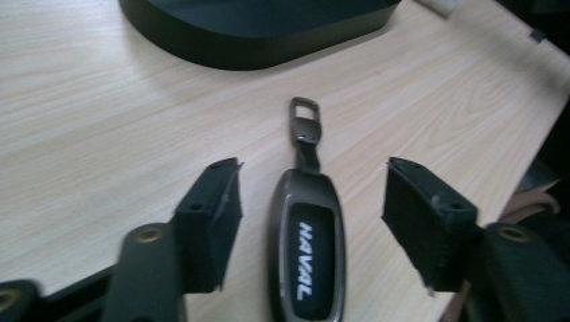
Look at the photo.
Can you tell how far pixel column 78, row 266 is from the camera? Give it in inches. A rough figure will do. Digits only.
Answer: 5
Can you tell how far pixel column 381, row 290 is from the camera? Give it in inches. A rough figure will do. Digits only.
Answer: 6
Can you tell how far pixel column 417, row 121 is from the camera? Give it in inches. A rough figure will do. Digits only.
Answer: 10
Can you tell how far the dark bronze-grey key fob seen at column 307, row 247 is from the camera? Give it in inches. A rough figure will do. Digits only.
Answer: 5
